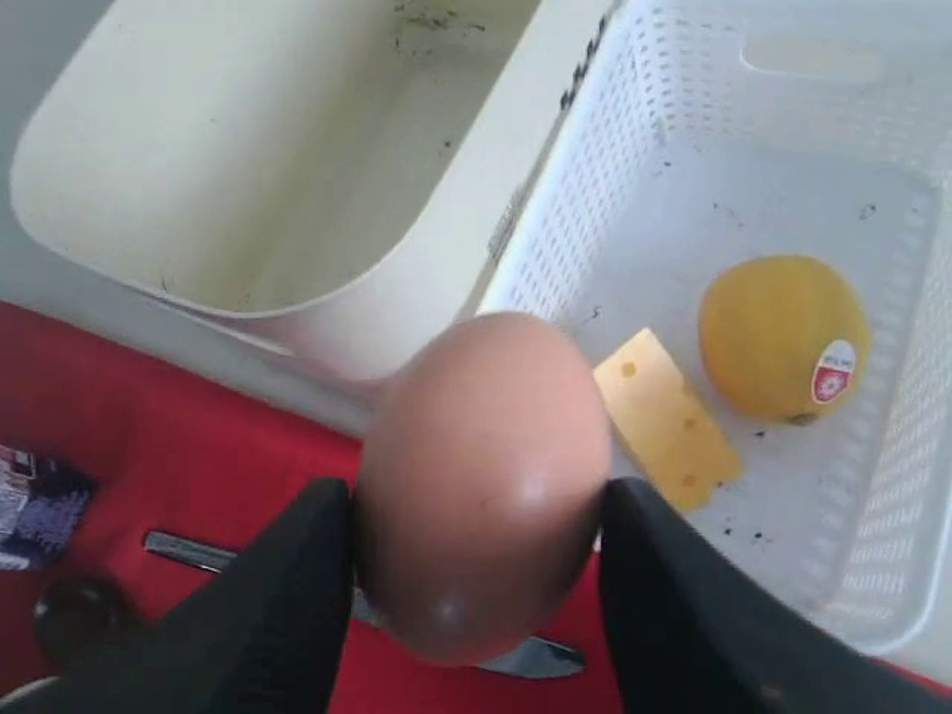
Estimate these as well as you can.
Input: pos of the yellow cheese wedge relative to cam, x right, y down, z forward, in mm
Output: (74, 38, 283)
Input: Express the location of the egg relative to the camera as a 3D vector in mm, with the axes being x right, y down, z forward.
Output: (2, 17, 106)
